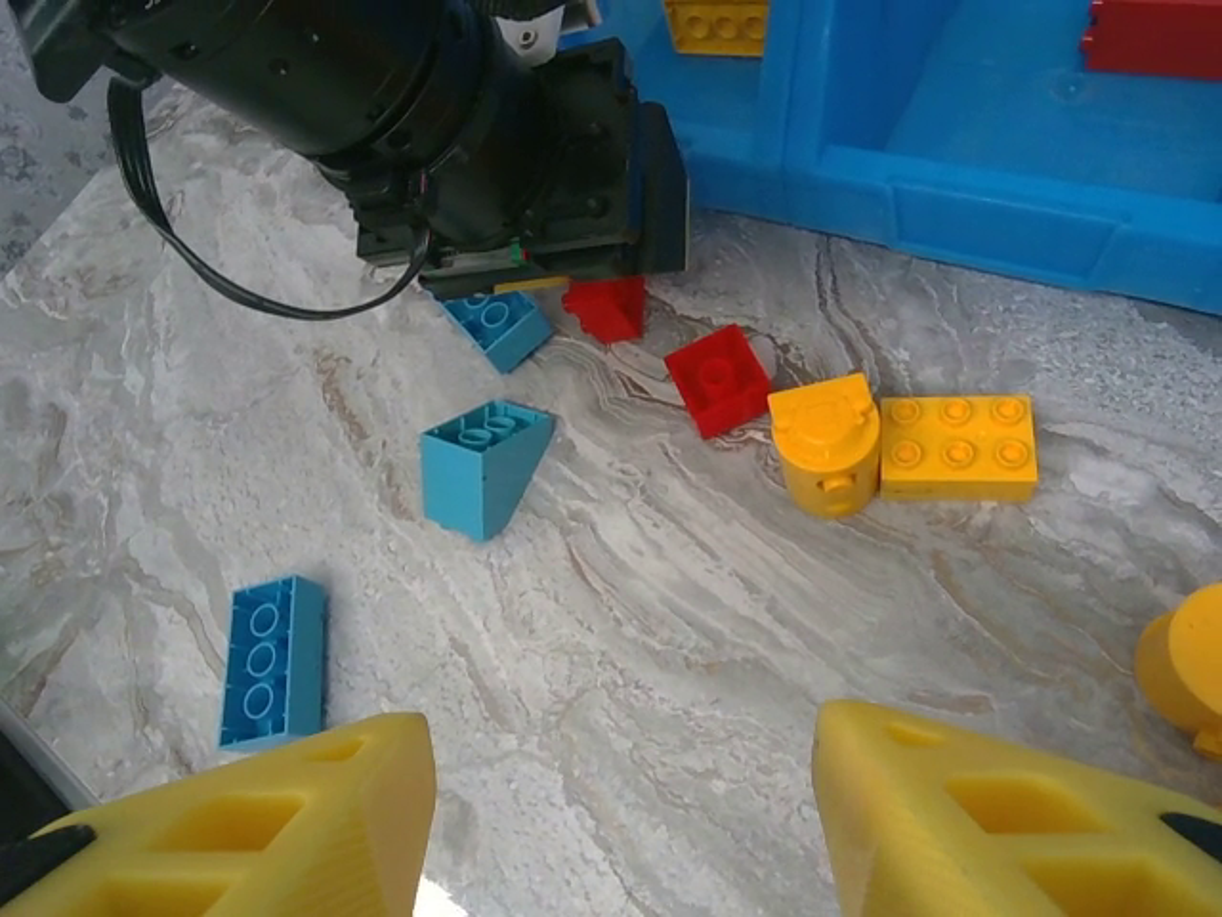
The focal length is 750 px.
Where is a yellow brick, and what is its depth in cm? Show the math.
Position in the image: (959, 446)
Edge pixels: (958, 396), (958, 499)
Size in the image = 499 - 396 = 103 px
Actual size ≈ 3.5 cm
Depth = focal length · actual size / size in the image = 750 · 3.5 / 103 = 25.5 cm
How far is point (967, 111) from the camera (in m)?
0.323
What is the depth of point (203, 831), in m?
0.070
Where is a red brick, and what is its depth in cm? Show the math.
Position in the image: (720, 375)
Edge pixels: (701, 339), (743, 425)
Size in the image = √((743 - 701)² + (425 - 339)²) = 96 px
Actual size ≈ 3.7 cm
Depth = focal length · actual size / size in the image = 750 · 3.7 / 96 = 28.9 cm
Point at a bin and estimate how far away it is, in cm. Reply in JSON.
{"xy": [955, 191], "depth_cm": 24.8}
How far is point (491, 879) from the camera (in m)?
0.252
